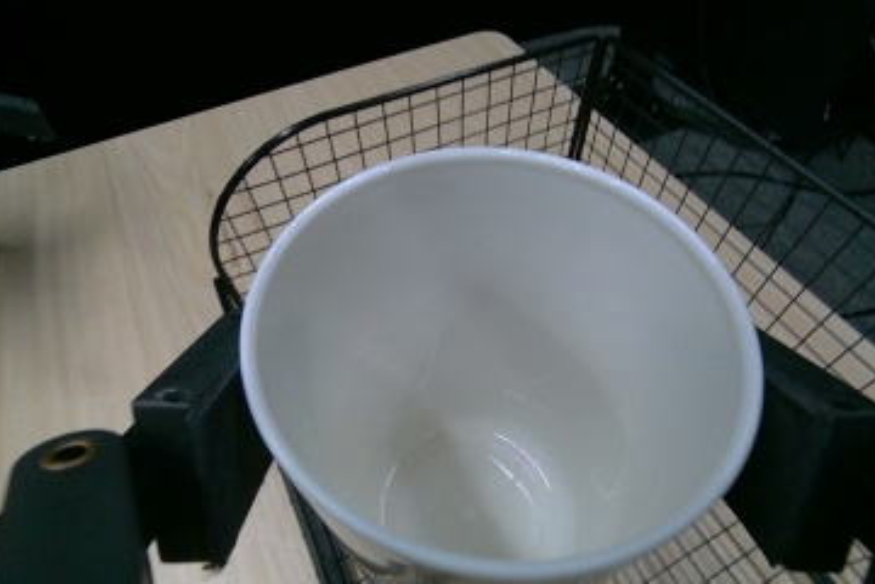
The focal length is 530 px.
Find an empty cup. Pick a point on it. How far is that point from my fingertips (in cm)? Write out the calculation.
Where the fingertips would meet: pixel (466, 322), depth ≈ 11.2 cm
Empty cup: pixel (494, 366), depth ≈ 11.9 cm
Forward = object depth - fingertip depth = 11.9 - 11.2 = 0.7 cm
Right of the fingertips ≈ 0.7 cm
Down from the fingertips ≈ 1.0 cm
Straight-line distance = √(forward² + right² + down²) = √(0.7² + 0.7² + 1.0²) = 1.4 cm
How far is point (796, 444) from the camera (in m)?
0.064
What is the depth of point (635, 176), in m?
0.415
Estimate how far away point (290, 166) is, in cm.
43.9
